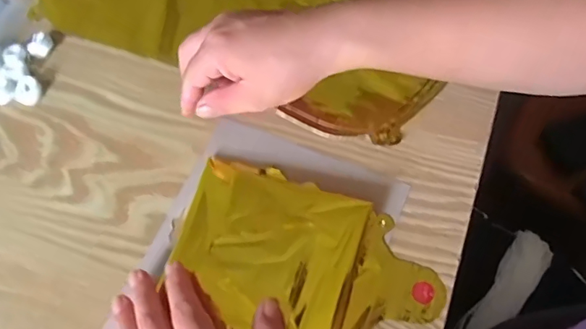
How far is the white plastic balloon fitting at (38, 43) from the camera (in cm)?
44.8
